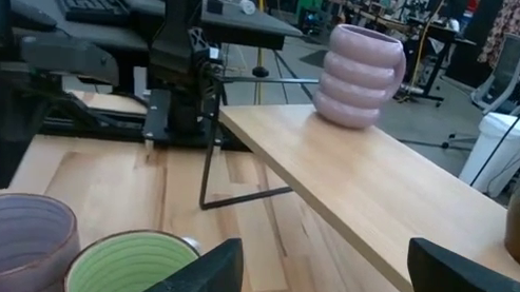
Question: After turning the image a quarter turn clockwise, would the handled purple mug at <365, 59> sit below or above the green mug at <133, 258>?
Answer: Below.

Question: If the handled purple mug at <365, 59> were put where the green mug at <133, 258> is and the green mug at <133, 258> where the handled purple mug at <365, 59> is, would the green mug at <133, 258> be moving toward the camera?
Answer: No.

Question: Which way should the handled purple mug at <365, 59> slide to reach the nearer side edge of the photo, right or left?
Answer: Right.

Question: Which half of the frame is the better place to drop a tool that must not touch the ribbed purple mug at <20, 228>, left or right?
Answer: Right.

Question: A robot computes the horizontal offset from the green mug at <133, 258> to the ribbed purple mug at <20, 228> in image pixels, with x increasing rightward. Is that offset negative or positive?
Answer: Negative.

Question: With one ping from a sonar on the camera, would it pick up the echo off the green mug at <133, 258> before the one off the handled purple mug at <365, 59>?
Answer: Yes.

